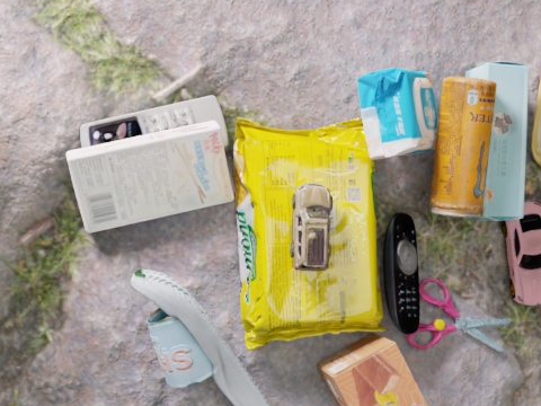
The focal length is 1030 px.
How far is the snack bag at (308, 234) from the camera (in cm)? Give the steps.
Opposite edges: (245, 120), (257, 349)
Real size parallel to the image plane ≈ 24.7 cm
Apparent size = √((257 − 245)² + (349 − 120)²) = 229 px
Depth = focal length × real size ÷ apparent size = 1030 × 24.7 ÷ 229 = 111.1 cm
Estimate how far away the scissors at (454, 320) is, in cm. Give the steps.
Opposite edges: (419, 321), (510, 321)
Real size parallel to the image plane ≈ 10.6 cm
Apparent size = 510 − 419 = 91 px
Depth = focal length × real size ÷ apparent size = 1030 × 10.6 ÷ 91 = 120.0 cm
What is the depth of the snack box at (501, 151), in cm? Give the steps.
Opposite edges: (496, 61), (496, 220)
Real size parallel to the image plane ≈ 17.9 cm
Apparent size = 220 − 61 = 159 px
Depth = focal length × real size ÷ apparent size = 1030 × 17.9 ÷ 159 = 116.0 cm
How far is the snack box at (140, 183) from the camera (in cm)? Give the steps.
Opposite edges: (73, 191), (226, 157)
Real size parallel to the image plane ≈ 16.3 cm
Apparent size = √((226 − 73)² + (191 − 157)²) = 157 px
Depth = focal length × real size ÷ apparent size = 1030 × 16.3 ÷ 157 = 106.9 cm
